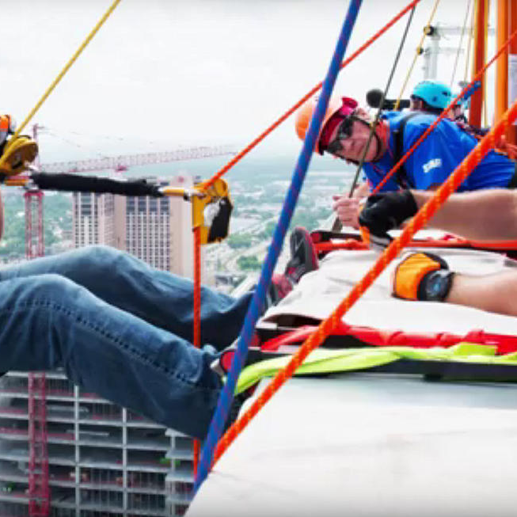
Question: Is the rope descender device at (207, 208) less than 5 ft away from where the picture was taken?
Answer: no

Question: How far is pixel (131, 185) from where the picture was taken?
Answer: 12.1 ft

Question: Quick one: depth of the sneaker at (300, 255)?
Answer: 14.2 ft

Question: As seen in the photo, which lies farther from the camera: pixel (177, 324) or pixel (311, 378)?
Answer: pixel (177, 324)

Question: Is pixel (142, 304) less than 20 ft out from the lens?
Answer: yes

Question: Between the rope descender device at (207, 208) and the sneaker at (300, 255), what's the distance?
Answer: 2.5 ft

